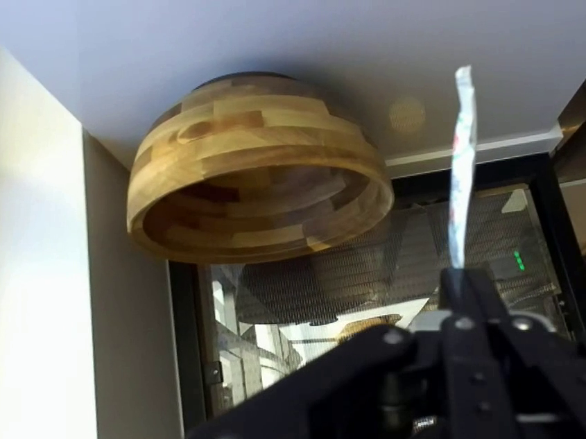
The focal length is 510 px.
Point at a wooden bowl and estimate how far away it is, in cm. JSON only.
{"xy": [259, 186], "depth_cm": 67.1}
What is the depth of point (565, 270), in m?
0.82
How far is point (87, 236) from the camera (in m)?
0.55
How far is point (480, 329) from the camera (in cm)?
12.6
